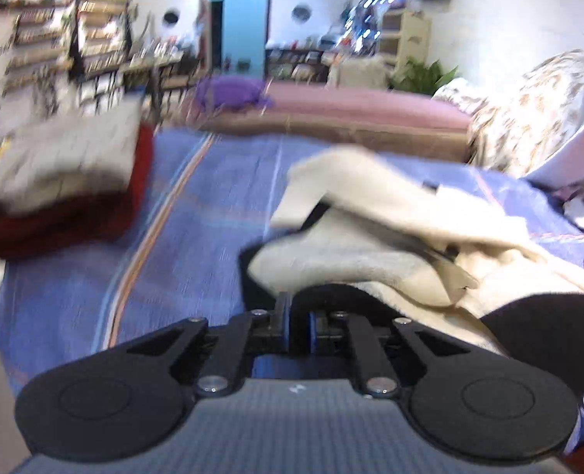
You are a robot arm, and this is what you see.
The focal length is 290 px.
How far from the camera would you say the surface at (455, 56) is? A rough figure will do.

About 1.6 meters from the camera.

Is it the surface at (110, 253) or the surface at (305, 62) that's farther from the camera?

My answer is the surface at (305, 62).

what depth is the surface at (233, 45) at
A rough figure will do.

Close to 3.8 meters.

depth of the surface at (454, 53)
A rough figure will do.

That's 1.6 meters.

